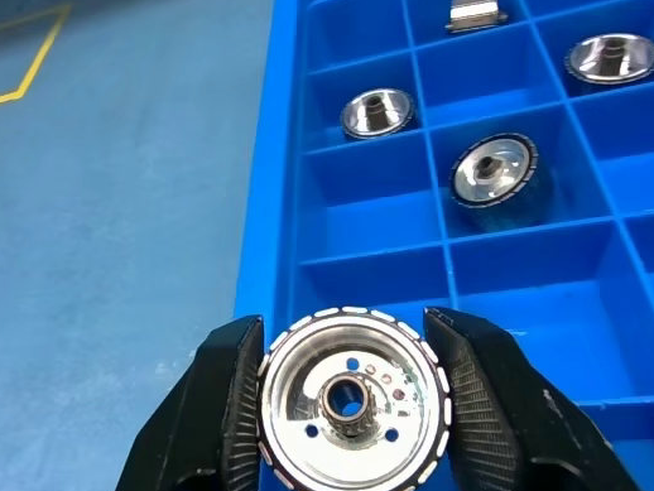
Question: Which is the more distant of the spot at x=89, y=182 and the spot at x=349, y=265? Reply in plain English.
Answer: Of the spot at x=89, y=182 and the spot at x=349, y=265, the one sitting further away is the spot at x=89, y=182.

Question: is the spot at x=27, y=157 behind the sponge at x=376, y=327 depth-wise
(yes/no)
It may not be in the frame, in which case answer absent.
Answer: absent

